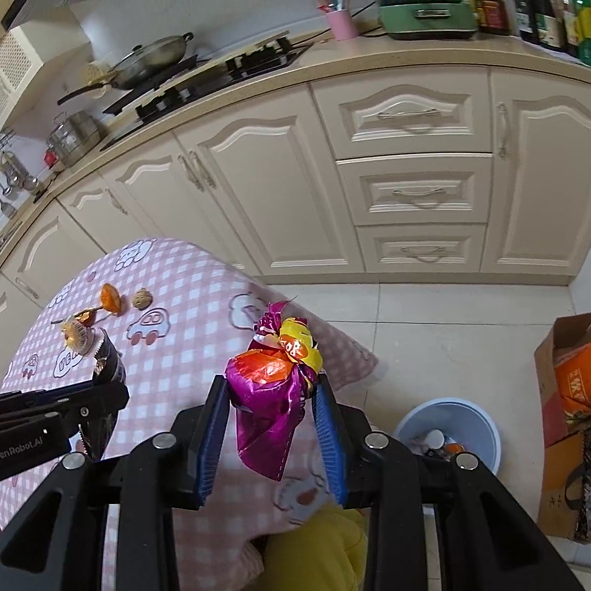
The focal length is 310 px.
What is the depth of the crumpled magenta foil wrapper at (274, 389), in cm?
12.0
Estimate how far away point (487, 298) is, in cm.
85.8
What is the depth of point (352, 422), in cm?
8.8
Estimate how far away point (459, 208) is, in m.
0.677
